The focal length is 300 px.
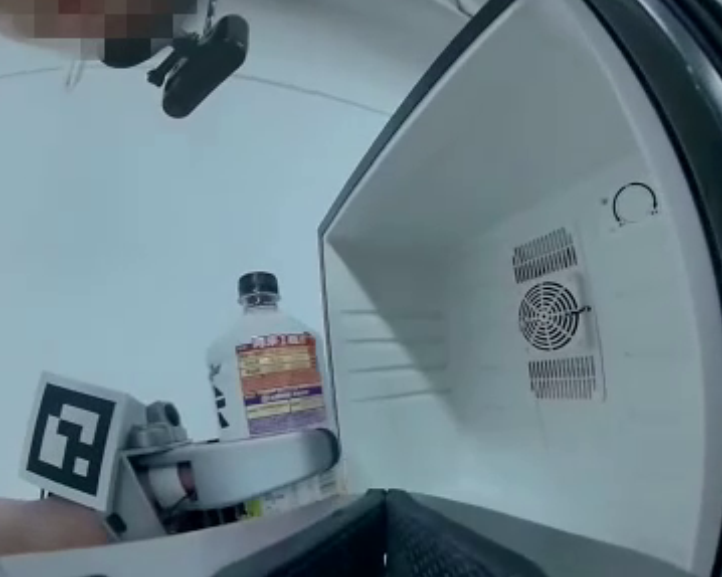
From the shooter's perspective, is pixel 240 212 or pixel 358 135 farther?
pixel 358 135

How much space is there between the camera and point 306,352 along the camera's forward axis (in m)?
0.191

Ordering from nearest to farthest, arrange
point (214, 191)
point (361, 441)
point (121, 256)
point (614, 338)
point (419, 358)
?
point (614, 338) → point (361, 441) → point (419, 358) → point (121, 256) → point (214, 191)

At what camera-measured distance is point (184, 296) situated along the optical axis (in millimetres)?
815

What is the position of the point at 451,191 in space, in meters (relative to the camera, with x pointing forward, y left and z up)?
(0.317, -0.096, 0.106)

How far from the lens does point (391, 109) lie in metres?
1.319

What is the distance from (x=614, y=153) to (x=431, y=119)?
184 mm

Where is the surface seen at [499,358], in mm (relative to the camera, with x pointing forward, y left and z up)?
(376, -188, -92)

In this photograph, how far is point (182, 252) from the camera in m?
0.841

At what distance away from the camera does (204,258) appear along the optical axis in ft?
2.837

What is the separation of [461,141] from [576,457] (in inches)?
13.72

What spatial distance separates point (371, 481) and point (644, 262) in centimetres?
40.7

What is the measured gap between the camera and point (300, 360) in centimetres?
18.6

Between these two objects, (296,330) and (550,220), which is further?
(550,220)

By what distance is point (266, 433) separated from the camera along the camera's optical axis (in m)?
0.161

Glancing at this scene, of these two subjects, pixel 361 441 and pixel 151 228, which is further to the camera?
pixel 151 228

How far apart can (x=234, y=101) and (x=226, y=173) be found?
0.317m

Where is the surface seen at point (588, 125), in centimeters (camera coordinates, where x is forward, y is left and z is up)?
(20.4, -18.3, 14.3)

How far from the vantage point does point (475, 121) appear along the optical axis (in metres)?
0.219

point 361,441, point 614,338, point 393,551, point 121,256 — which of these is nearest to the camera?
point 393,551

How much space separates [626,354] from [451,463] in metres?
0.297

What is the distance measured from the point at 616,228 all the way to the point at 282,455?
34.9 centimetres

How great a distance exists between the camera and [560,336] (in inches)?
11.61
